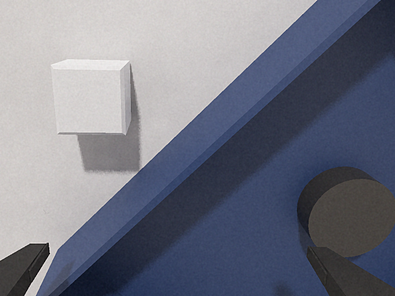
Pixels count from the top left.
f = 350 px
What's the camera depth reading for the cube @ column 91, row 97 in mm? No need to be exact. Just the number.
141
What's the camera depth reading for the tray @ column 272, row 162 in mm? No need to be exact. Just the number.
188
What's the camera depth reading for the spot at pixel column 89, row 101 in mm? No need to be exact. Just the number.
142
